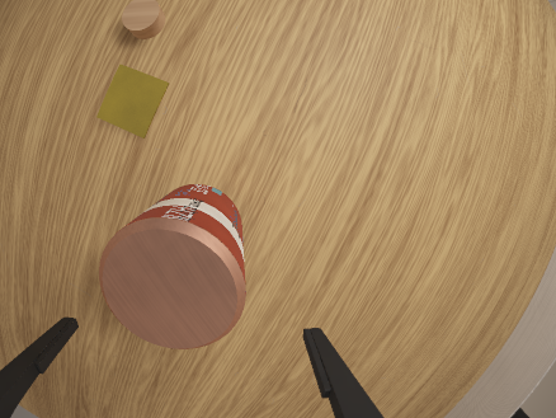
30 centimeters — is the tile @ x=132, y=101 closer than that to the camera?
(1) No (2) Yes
2
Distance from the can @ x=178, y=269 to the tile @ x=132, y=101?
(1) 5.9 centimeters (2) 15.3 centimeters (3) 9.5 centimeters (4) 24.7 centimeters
2
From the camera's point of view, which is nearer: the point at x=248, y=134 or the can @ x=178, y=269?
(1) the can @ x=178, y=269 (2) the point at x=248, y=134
1
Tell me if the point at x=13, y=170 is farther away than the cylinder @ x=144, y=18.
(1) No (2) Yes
2
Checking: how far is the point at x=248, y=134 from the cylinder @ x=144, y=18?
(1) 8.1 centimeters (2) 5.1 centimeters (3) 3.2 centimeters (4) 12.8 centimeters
4
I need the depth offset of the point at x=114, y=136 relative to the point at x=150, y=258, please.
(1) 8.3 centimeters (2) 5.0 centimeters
1
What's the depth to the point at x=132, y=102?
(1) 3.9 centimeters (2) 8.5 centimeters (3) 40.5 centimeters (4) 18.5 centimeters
4
